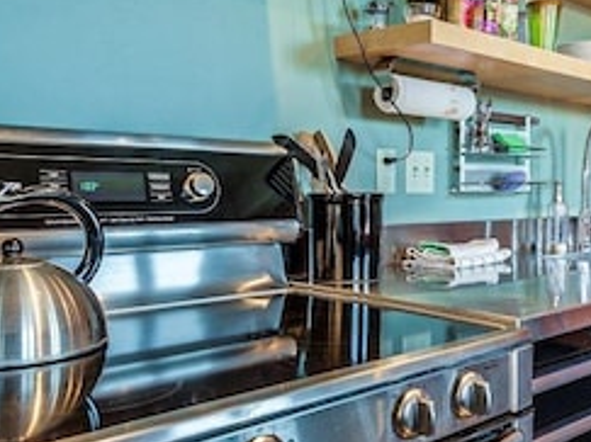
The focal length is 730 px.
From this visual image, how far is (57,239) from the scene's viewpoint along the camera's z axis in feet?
4.11

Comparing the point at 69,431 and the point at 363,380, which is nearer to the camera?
the point at 69,431

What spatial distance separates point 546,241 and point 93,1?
5.13 feet

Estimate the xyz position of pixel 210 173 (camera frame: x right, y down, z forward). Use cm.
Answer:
(-15, -9, 143)

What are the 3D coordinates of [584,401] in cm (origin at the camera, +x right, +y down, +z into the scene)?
(53, 33, 128)

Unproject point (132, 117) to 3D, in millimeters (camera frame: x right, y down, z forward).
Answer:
(-308, -204, 1484)

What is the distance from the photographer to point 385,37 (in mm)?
1676

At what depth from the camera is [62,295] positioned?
0.93 m

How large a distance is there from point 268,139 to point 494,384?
2.67 ft

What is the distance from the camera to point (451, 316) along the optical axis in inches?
47.5

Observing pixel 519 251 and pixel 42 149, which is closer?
pixel 42 149

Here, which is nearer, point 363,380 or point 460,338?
point 363,380

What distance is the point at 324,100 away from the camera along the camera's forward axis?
1782 mm

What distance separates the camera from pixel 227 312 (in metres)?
1.32

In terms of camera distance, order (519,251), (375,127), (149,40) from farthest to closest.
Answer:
(519,251), (375,127), (149,40)

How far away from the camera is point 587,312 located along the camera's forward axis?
1237 mm

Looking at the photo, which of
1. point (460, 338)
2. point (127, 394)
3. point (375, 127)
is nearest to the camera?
point (127, 394)

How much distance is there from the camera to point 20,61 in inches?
53.5

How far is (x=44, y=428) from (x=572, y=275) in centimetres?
135

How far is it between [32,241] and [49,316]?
34 cm

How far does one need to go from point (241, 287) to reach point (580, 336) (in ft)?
2.12

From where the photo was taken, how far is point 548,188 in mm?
2405

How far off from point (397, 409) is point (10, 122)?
85 cm
